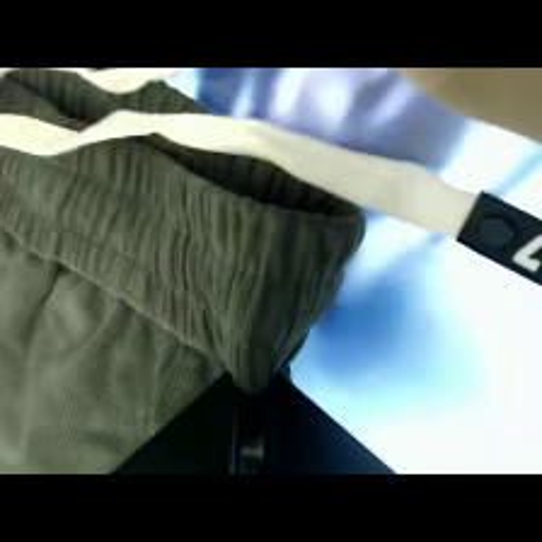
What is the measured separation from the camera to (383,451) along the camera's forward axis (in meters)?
0.198

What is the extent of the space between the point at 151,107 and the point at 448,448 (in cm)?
15.3

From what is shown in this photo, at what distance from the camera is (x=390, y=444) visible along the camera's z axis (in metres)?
0.195

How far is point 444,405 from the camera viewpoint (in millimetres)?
181

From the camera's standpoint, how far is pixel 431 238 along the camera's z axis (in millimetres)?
166

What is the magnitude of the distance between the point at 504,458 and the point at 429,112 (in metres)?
0.110

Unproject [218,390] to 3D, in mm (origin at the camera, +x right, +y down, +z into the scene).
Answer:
(-4, 23, 142)

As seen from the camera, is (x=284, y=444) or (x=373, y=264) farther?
(x=373, y=264)

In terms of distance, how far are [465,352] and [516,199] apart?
0.156ft

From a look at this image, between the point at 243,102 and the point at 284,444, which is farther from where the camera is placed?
the point at 243,102

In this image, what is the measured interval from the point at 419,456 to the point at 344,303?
5.9cm

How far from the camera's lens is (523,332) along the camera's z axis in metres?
0.161

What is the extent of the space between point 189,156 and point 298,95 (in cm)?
4.1

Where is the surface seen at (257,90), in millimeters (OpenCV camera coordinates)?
(7, -72, 191)

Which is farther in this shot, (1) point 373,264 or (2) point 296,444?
(1) point 373,264

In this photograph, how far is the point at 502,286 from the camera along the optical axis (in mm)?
160

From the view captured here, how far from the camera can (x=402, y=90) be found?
16.4 cm

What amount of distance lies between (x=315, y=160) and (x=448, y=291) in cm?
5.6

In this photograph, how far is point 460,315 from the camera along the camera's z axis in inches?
6.61

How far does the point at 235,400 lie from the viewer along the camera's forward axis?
138 mm

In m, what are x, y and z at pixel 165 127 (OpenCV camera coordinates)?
(-0.024, -0.058, 0.185)
